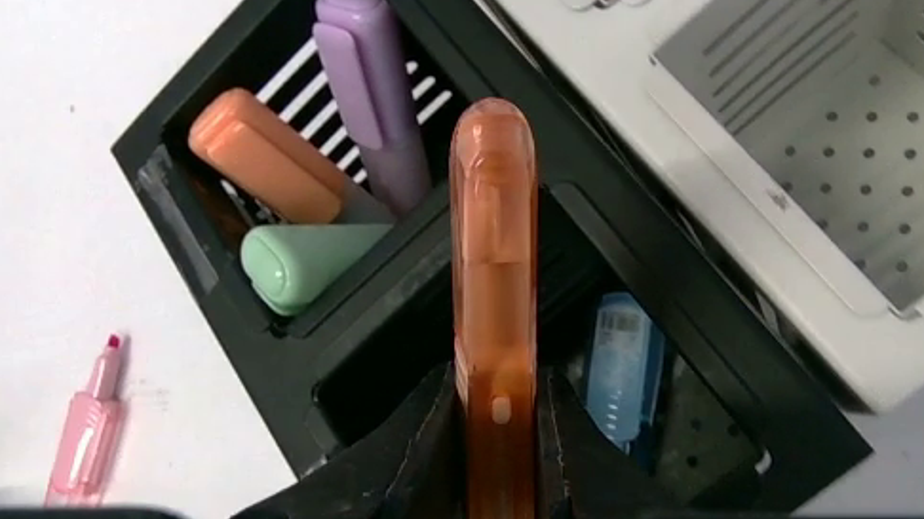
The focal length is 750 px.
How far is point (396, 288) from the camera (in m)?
0.17
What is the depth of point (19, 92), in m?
0.43
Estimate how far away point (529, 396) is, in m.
0.12
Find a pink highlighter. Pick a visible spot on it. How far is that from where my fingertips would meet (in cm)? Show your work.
Where the fingertips would meet: pixel (498, 385), depth ≈ 14.9 cm
Pink highlighter: pixel (96, 413), depth ≈ 36.4 cm
Forward = object depth - fingertip depth = 36.4 - 14.9 = 21.5 cm
Right of the fingertips ≈ -20.6 cm
Down from the fingertips ≈ 4.2 cm
Straight-line distance = √(forward² + right² + down²) = √(21.5² + (-20.6)² + 4.2²) = 30.1 cm
